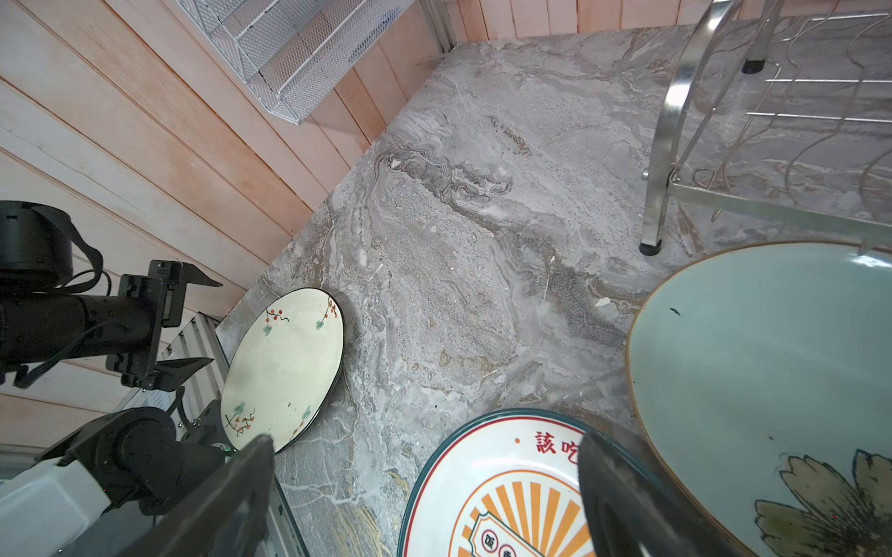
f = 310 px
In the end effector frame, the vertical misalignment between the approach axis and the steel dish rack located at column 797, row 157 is 5 cm up.
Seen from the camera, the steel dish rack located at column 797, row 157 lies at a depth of 27 cm.
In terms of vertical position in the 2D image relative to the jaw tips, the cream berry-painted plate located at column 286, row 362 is further up.
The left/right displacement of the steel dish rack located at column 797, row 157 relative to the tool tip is 32 cm right.
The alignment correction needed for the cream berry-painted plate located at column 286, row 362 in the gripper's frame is 20 cm left and 20 cm down.
